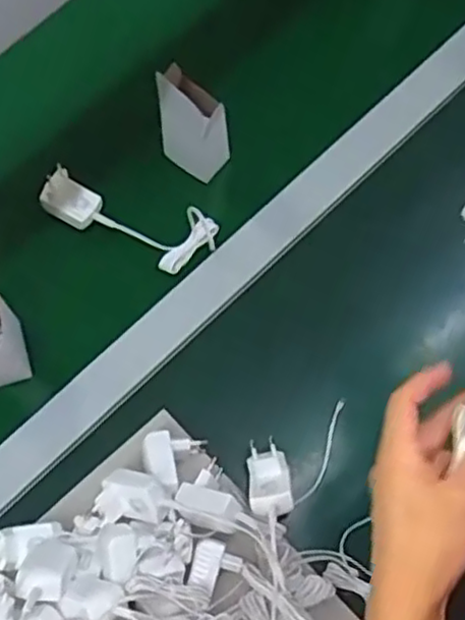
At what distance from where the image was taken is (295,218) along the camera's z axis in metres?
0.79

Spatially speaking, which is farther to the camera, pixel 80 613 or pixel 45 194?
pixel 45 194

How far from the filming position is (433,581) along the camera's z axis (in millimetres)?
386

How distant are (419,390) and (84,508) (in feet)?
1.11

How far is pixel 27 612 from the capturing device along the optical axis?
55.0 cm

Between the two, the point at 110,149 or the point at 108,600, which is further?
the point at 110,149

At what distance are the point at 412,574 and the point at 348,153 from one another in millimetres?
536

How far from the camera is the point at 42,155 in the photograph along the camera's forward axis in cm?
90.9

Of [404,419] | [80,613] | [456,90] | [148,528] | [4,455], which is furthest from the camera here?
[456,90]

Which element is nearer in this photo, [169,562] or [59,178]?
[169,562]

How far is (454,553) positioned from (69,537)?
14.32 inches

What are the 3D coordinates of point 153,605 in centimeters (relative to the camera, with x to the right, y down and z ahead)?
(-6.9, 25.4, 59.2)

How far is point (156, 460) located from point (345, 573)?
20.5 cm

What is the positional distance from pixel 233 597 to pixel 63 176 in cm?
46.7

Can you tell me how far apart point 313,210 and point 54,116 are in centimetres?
34.0

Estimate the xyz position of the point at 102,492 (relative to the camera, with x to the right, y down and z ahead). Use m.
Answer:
(-0.118, 0.165, 0.626)

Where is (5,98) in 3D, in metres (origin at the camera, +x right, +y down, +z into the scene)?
(-0.273, -0.252, 0.863)

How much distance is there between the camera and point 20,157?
911 mm

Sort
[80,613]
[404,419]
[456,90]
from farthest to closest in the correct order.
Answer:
[456,90] > [80,613] > [404,419]

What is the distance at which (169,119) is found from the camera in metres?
0.75

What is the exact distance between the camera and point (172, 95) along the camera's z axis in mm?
713

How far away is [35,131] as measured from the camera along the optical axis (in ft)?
2.92

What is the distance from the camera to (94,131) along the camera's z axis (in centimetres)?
88.6
